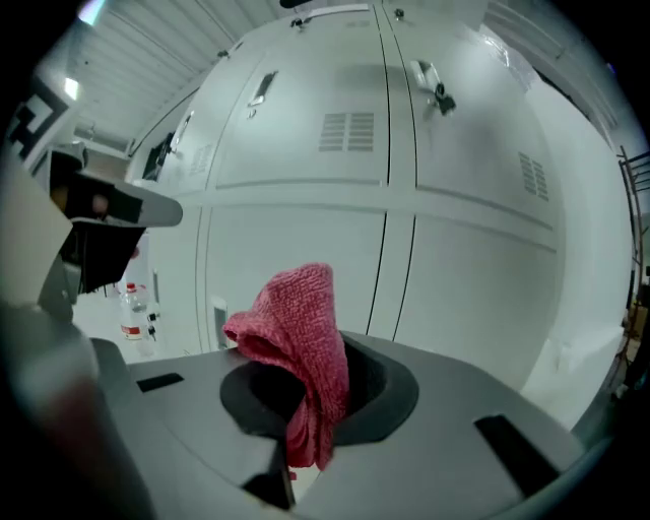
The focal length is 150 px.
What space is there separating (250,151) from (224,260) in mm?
163

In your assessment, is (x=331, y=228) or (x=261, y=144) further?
(x=261, y=144)

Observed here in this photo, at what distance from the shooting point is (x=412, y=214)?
0.139 metres

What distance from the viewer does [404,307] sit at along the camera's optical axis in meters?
0.144

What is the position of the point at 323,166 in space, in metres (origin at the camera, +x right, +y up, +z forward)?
(-0.002, 0.104, 0.159)

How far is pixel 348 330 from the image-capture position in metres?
0.159

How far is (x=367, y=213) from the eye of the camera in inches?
5.90

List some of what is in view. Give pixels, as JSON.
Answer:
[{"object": "cloth", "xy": [300, 330]}]

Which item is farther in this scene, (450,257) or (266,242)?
(266,242)

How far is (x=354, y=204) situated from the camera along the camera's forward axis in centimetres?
15.3

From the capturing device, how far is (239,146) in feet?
0.624

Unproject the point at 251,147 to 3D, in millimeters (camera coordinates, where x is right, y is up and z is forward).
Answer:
(-108, 161, 184)

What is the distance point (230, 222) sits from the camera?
0.194m

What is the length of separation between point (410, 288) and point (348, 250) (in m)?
0.075

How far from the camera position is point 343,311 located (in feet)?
0.523

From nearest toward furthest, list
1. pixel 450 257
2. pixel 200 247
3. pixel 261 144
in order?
pixel 450 257
pixel 261 144
pixel 200 247

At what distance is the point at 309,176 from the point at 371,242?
102 mm

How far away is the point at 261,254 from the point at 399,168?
186 millimetres
